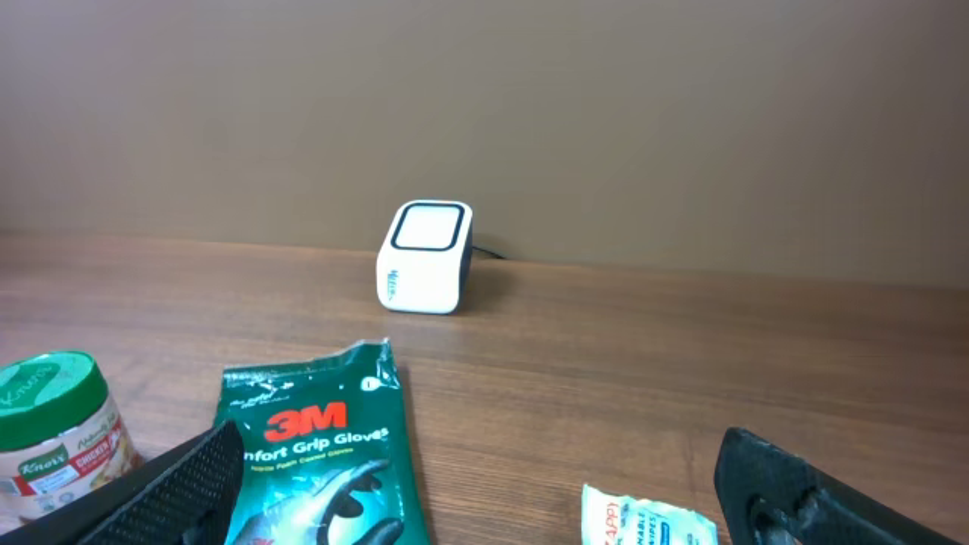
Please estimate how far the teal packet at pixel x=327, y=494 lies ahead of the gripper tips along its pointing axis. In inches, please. 5.3 in in the pointing direction.
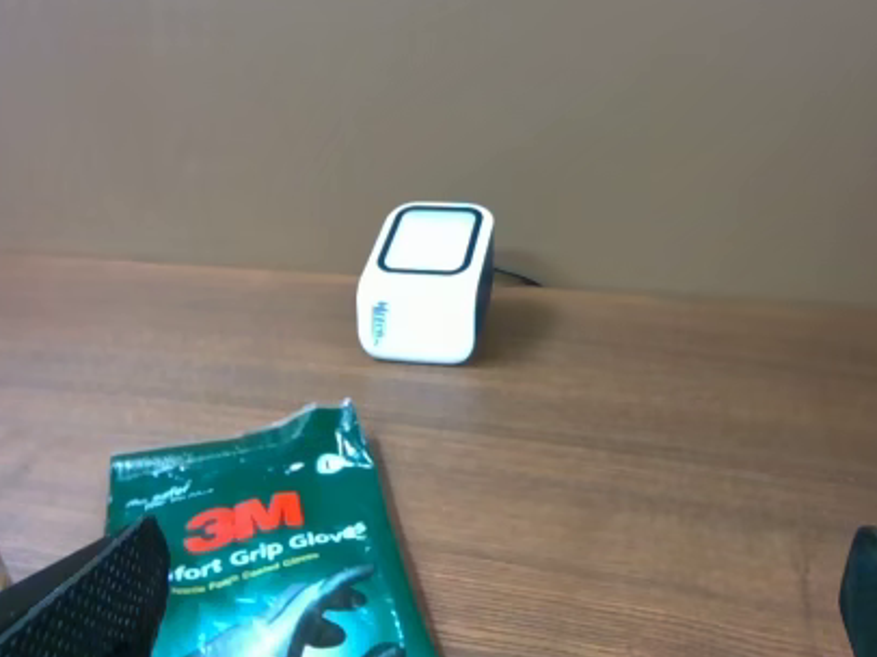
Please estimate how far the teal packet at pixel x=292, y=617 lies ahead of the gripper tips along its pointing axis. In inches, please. 5.4 in in the pointing direction.
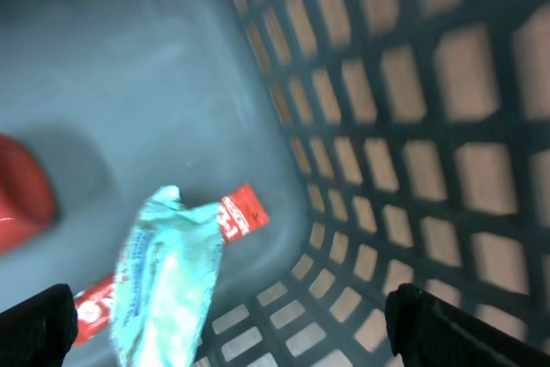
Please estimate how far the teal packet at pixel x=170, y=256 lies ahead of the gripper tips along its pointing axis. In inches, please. 2.4 in in the pointing direction.
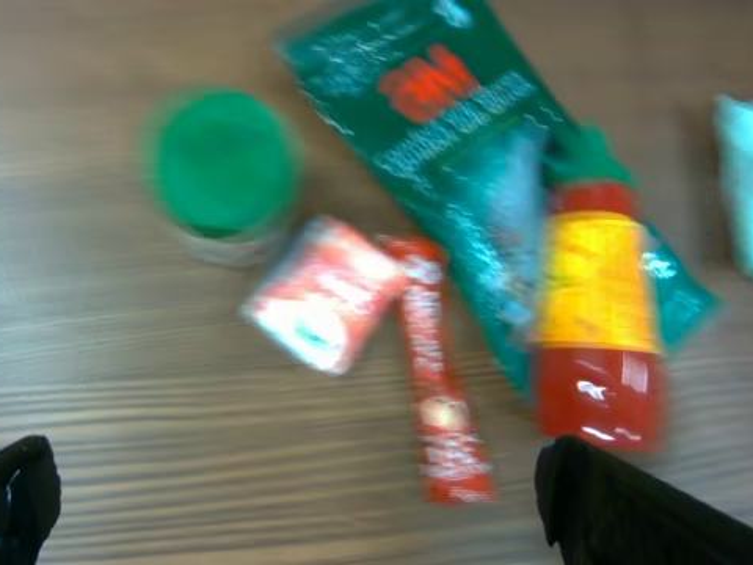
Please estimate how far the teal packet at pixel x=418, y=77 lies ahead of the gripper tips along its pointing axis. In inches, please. 10.4 in in the pointing direction.
